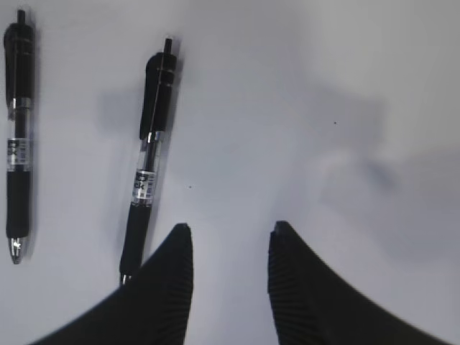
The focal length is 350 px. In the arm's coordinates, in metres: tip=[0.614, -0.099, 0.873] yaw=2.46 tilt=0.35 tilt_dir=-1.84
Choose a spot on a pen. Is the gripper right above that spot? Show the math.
Pen: pixel (18, 39)
Spot straight below the gripper: (245, 189)
Gap right in the image ≈ -0.131 m
Gap up in the image ≈ 0.085 m
Image right, in the arm's axes = (cos(yaw), sin(yaw)) = (cos(2.46), sin(2.46)) = (-0.777, 0.630)
Image up, in the arm's axes = (-sin(yaw), cos(yaw)) = (-0.630, -0.777)
Move = gap right × image right + gap up × image up = -0.131 × (-0.777, 0.630) + 0.085 × (-0.630, -0.777) = (0.048, -0.149) m
Goal = tip + move = (0.614, -0.099) + (0.048, -0.149) = (0.662, -0.248) m
Distance to move = √(0.048² + (-0.149)²) = 0.157 m
Lined up (within 0.02 m)? 0.157 ≥ 0.02, so no
